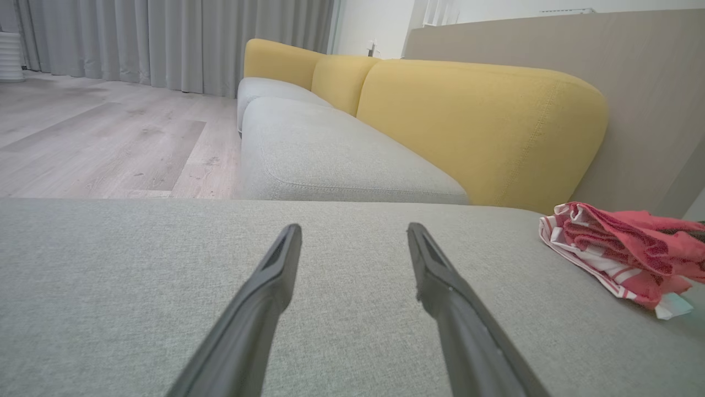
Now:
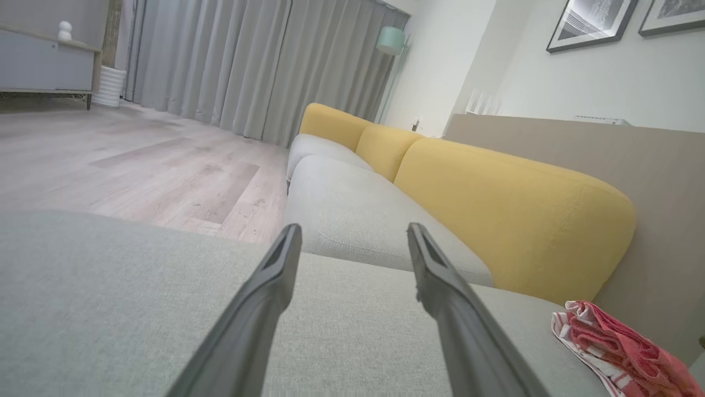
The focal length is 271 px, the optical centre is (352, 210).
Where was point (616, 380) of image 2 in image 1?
[615, 275]
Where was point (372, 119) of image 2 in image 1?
[324, 50]
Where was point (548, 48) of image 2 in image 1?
out of view
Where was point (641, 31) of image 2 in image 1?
out of view
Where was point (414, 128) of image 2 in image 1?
[370, 53]
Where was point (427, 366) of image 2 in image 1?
[412, 303]
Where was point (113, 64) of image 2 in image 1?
[1, 27]
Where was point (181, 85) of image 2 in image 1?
[92, 41]
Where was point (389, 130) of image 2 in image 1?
[344, 60]
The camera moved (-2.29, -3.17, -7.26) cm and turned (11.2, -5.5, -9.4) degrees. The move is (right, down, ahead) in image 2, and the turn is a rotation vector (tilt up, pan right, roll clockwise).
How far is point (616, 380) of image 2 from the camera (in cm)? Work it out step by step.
Same point in image 1: (615, 275)
Lens distortion: too large to triangulate
Depth by eye ≈ 33.2 cm
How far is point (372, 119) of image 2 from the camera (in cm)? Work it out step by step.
Same point in image 1: (324, 50)
Lens distortion: small
Corrected for the turn = (324, 50) rotated by (-11.2, 5.5, 9.4) degrees = (371, 115)
Disparity in y = 115 − 119 = -4 px, too small to triangulate
Depth by eye ≈ 356.5 cm
